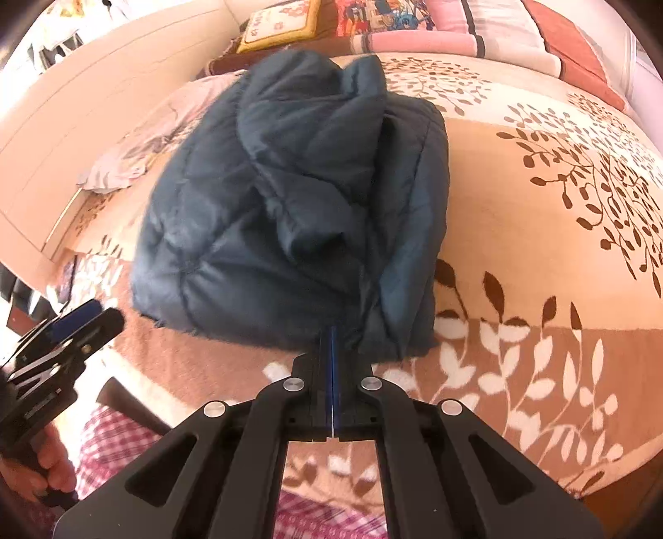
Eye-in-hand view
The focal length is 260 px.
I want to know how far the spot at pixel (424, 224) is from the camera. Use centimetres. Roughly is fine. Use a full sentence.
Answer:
The estimated depth of the spot at pixel (424, 224) from the camera is 15 centimetres.
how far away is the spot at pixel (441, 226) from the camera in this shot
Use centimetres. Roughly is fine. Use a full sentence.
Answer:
Seen from the camera, the spot at pixel (441, 226) lies at a depth of 15 centimetres.
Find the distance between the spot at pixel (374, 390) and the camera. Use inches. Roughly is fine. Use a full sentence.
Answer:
The camera sees the spot at pixel (374, 390) at a depth of 3 inches.
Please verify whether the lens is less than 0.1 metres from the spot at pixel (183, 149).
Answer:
No
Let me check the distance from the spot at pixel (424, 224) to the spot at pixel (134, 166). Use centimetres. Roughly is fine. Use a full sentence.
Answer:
As the crow flies, the spot at pixel (424, 224) to the spot at pixel (134, 166) is 72 centimetres.
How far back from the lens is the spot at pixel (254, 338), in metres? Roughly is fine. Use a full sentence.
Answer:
The camera is separated from the spot at pixel (254, 338) by 0.15 metres.
